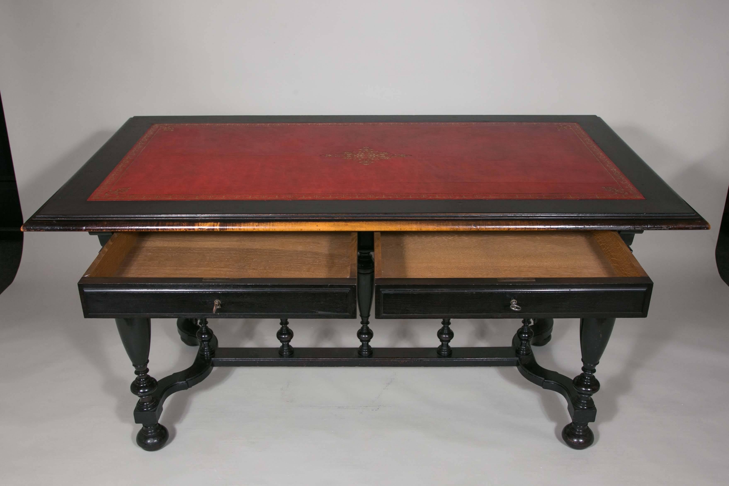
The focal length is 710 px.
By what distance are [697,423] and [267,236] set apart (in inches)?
59.9

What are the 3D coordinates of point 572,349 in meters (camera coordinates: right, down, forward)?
(0.79, 0.41, 2.69)

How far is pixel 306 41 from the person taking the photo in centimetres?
291

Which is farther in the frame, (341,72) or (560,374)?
(341,72)

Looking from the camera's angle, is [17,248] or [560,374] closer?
[560,374]

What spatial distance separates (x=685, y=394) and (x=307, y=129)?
161 centimetres

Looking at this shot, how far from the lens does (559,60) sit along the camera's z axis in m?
2.94

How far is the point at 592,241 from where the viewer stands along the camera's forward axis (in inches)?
85.4

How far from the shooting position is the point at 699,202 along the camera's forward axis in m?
3.21

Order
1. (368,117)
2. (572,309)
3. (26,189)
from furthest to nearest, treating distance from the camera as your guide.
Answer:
(26,189), (368,117), (572,309)

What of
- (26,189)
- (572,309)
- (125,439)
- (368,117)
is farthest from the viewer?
(26,189)

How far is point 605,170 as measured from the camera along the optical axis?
7.25 ft

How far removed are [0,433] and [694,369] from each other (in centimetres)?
238

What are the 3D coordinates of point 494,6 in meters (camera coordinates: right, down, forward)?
(0.52, -0.95, 2.85)

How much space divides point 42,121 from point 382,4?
1.51 meters

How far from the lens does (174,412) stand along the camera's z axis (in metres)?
2.36

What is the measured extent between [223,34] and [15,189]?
1.16 meters

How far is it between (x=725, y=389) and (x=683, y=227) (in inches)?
34.0

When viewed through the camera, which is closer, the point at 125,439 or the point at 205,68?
the point at 125,439

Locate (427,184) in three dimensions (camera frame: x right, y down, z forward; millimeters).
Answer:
(186, -173, 2094)

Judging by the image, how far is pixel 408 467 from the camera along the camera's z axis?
7.00ft

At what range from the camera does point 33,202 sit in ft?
10.3

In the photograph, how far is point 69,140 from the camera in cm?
305
